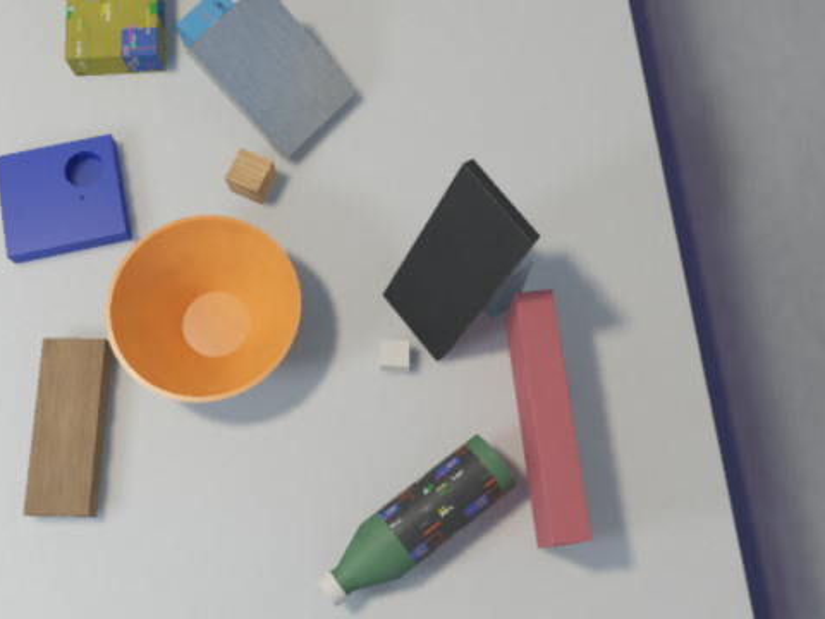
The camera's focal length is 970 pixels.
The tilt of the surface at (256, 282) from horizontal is 50°.
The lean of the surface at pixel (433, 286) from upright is 25°.
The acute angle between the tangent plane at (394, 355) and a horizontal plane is 0°.
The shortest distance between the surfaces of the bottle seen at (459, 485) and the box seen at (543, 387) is 0.6 inches.
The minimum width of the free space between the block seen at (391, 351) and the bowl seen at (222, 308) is 3.4 inches.
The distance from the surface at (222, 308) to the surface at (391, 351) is 6.8 inches.
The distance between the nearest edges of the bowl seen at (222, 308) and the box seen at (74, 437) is 1.5 inches.
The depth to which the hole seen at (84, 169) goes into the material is 0.7 inches.
